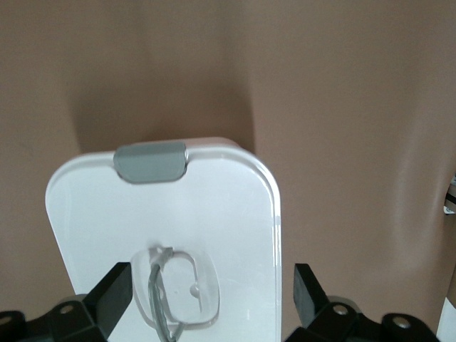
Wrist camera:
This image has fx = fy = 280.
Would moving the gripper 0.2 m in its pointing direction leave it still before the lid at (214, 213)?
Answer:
No
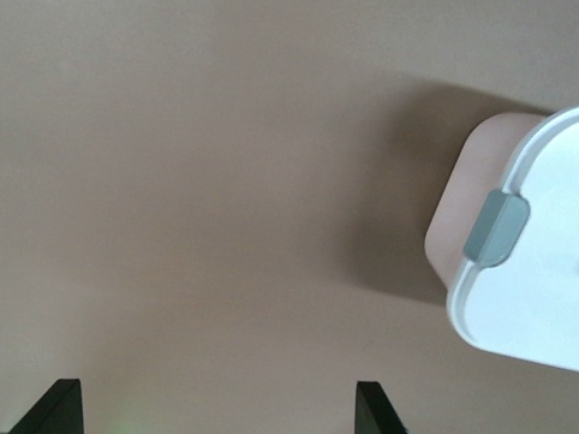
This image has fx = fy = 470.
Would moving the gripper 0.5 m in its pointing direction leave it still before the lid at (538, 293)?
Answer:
No
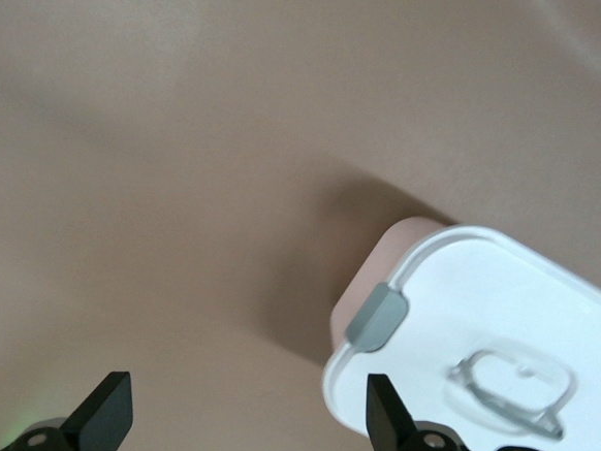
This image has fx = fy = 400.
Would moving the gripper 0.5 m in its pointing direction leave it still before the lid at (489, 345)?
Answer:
No
